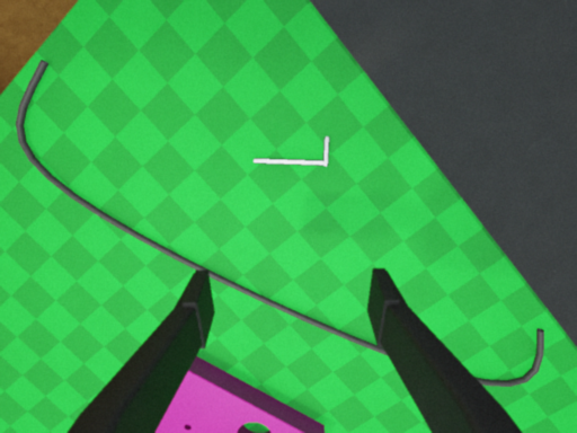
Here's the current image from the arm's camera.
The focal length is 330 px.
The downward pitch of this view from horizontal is 76 degrees.
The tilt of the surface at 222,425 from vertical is 90 degrees.
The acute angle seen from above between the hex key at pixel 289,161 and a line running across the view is 2 degrees.
